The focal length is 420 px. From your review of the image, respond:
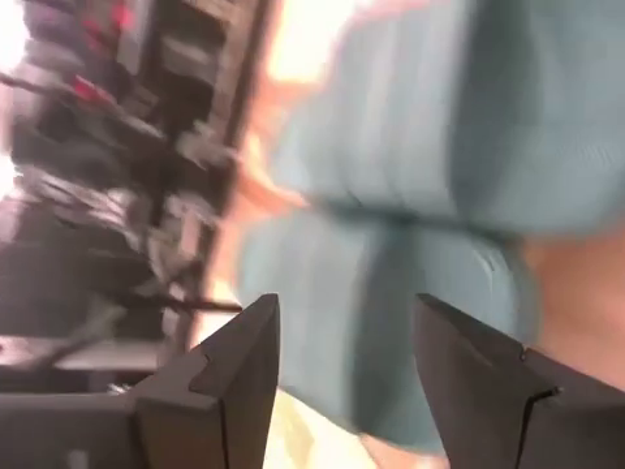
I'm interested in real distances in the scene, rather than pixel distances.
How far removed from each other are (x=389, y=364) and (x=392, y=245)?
0.050 m

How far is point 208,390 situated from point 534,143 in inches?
5.66

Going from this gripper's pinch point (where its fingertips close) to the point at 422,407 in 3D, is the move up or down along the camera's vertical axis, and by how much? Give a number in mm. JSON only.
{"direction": "down", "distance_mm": 53}

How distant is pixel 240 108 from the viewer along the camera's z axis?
2.179ft

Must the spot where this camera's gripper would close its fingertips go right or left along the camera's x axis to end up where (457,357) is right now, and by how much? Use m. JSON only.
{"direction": "right", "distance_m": 0.018}

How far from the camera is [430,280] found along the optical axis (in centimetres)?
17.5

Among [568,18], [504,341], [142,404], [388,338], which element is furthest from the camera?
[388,338]

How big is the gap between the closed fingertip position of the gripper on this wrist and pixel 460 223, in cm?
7.9

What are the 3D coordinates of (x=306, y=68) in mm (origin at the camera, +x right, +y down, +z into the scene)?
(-7, -188, 479)

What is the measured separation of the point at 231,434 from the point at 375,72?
0.521ft

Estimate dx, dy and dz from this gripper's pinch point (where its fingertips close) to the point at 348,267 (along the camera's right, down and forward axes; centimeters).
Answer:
(0.6, -0.5, 7.1)

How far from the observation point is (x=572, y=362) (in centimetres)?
18.9

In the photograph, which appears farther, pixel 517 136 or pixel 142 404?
pixel 517 136

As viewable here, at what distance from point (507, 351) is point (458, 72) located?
0.114 m

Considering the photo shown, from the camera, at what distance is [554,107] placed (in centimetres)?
14.8

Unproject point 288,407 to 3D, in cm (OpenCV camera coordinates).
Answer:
(-2.3, 16.6, 40.5)

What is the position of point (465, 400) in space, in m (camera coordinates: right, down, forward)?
(0.028, 0.030, 0.077)

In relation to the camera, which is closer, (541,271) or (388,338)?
(388,338)

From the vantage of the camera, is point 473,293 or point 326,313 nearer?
point 473,293

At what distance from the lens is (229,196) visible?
0.647 metres

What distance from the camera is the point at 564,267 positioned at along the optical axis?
0.199 metres

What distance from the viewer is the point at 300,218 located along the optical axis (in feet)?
0.737

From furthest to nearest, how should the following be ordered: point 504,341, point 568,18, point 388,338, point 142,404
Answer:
1. point 388,338
2. point 568,18
3. point 504,341
4. point 142,404

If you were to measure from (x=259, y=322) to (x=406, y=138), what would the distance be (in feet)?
0.356

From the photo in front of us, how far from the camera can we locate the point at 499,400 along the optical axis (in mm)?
66

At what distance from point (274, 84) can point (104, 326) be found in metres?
0.462

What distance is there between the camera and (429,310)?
0.094 metres
